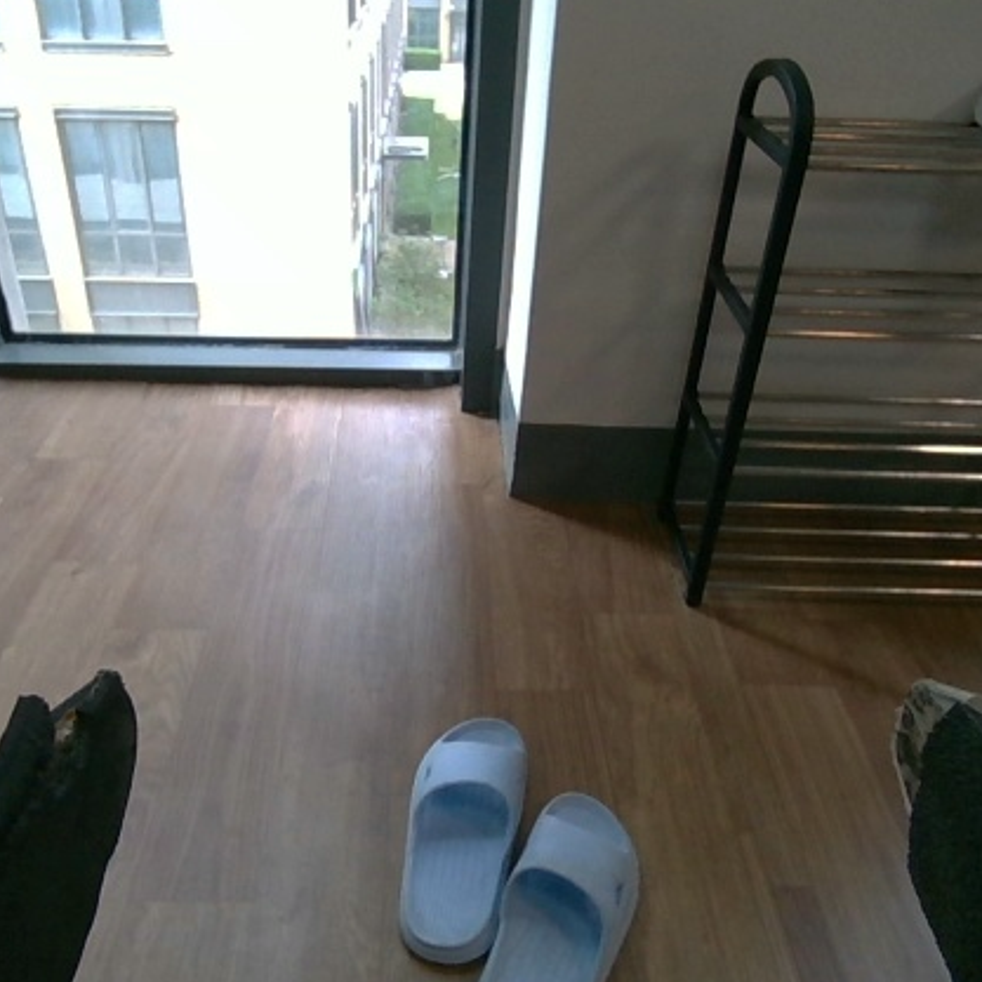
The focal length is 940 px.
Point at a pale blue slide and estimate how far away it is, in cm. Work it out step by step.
Location: (474, 771)
Edge pixels: (448, 964), (476, 718)
Span in the image = √((476 - 448)² + (964 - 718)²) = 248 px
Real span ≈ 19.7 cm
Distance = focal length · real span / span in the image = 940 · 19.7 / 248 = 74.7 cm
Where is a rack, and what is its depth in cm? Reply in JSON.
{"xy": [950, 542], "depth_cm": 108.0}
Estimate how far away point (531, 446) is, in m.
1.15
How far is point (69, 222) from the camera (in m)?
1.54
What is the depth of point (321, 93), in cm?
141.7
